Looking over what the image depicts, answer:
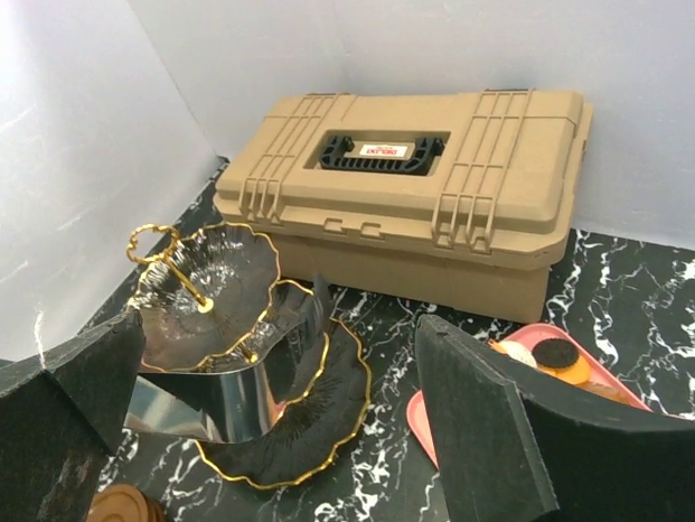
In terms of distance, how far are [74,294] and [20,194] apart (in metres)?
0.212

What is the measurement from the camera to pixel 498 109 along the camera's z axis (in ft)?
1.934

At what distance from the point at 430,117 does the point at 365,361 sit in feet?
1.076

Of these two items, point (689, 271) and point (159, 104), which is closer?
point (689, 271)

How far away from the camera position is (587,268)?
676 millimetres

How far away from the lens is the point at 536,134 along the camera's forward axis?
0.546 metres

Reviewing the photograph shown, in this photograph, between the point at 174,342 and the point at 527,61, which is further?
the point at 527,61

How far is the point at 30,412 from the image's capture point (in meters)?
0.079

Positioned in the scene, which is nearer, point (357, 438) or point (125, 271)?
point (357, 438)

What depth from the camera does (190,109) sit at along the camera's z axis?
3.302 feet

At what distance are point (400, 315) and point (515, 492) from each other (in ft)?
2.016

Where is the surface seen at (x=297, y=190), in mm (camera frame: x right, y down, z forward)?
(-63, -86, 597)

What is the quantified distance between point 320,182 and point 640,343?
0.420 m

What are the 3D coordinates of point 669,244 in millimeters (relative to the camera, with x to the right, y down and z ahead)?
(420, -21, 674)

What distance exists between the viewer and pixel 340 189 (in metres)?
0.572

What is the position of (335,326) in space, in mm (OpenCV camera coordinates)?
(-19, 91, 674)

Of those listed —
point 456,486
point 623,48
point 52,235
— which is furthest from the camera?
point 52,235

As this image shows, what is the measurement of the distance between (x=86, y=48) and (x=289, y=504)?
788 mm

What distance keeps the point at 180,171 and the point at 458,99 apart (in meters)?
0.642

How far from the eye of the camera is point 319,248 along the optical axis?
671 mm

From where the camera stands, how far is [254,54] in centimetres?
81.6

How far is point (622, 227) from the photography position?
0.698 metres

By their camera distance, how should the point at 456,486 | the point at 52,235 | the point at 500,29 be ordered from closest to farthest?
the point at 456,486
the point at 500,29
the point at 52,235
